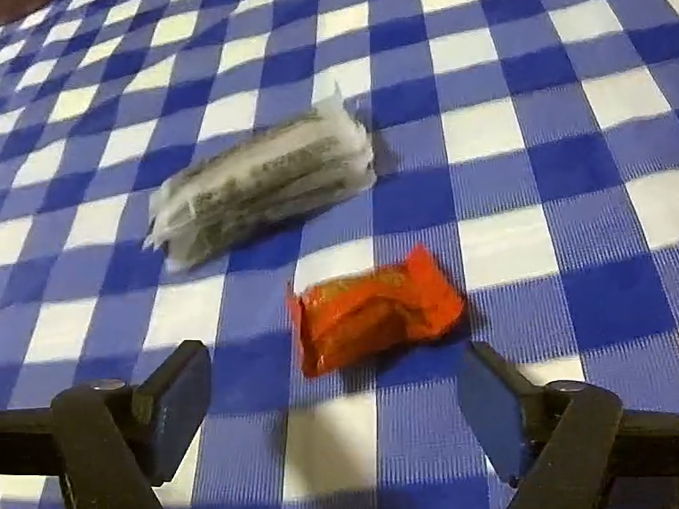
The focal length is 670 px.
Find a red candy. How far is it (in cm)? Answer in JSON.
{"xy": [377, 309], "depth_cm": 17.6}
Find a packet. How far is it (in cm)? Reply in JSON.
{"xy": [268, 184], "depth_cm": 23.2}
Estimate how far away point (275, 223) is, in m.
0.240
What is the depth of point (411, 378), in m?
0.176
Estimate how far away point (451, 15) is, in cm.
30.2
